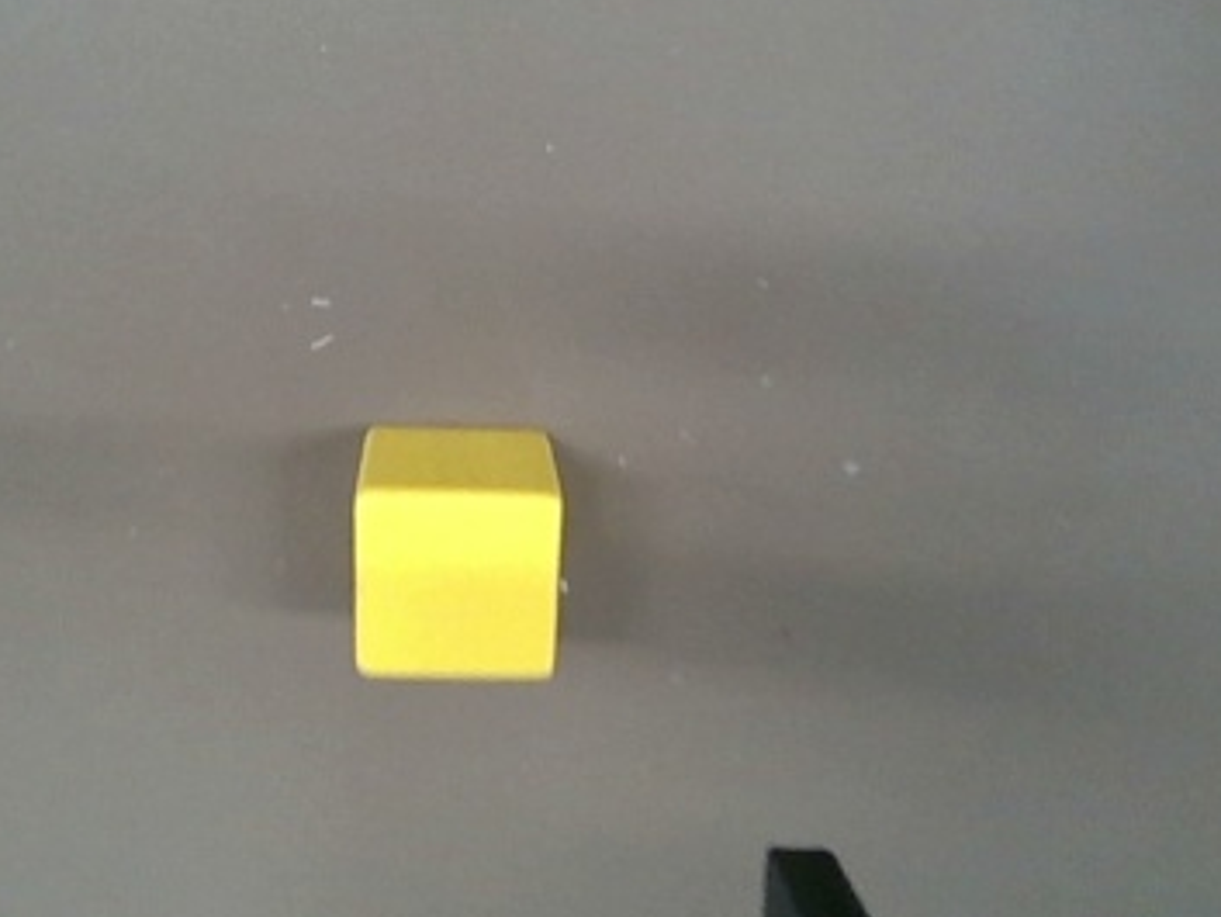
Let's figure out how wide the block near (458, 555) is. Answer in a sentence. The real-world width of the block near (458, 555) is close to 5.0 cm.
